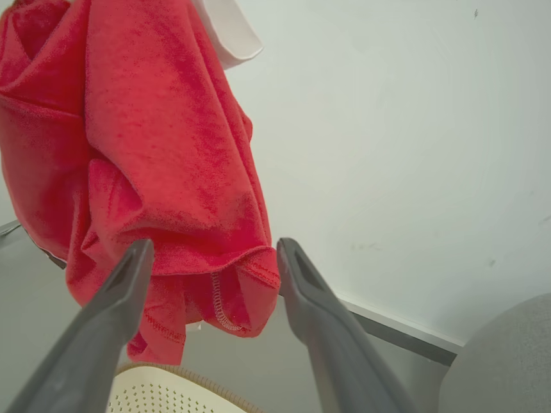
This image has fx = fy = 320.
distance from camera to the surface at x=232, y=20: 0.16 m
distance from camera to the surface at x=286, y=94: 0.57 m
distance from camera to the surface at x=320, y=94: 0.55 m
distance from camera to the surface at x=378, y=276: 0.62 m
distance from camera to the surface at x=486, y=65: 0.45 m
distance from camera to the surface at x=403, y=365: 0.61 m
